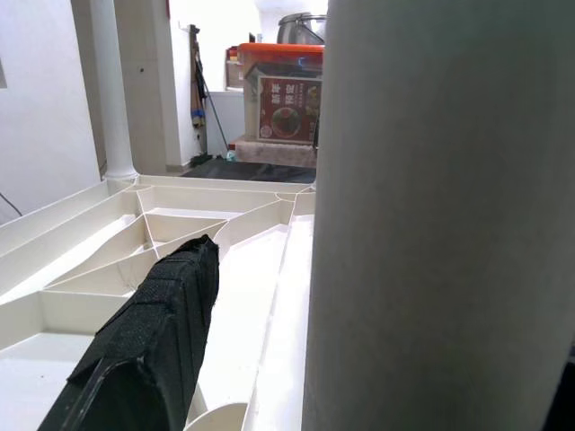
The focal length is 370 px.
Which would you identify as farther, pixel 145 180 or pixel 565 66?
pixel 145 180

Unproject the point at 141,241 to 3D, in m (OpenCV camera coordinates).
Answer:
(-0.162, 0.034, 0.408)

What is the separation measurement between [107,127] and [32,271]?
278 millimetres

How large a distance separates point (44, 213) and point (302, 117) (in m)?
0.824

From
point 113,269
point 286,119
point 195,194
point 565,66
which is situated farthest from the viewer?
point 286,119

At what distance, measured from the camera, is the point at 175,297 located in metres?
0.072

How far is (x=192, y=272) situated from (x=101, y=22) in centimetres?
57.1

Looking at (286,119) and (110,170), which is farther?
(286,119)

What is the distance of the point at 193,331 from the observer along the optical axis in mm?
81

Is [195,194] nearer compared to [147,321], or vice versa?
[147,321]

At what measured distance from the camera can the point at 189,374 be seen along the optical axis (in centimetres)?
7.7

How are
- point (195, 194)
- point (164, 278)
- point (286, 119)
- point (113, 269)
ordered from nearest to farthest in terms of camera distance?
point (164, 278)
point (113, 269)
point (195, 194)
point (286, 119)

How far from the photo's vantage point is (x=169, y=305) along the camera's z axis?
0.229ft

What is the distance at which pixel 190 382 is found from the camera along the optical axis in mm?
79

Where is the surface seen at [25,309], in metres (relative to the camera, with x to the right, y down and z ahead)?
(-0.188, 0.071, 0.262)

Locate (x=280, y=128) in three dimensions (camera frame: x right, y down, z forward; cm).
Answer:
(-1.6, -25.9, 114.2)

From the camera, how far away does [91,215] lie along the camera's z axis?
0.445 m

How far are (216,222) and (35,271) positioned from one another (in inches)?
7.11

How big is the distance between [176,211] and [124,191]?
7.7 centimetres

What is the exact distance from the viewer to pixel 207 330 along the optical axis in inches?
3.63

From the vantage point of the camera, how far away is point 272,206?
460mm

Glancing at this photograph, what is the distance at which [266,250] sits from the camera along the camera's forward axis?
1.360ft
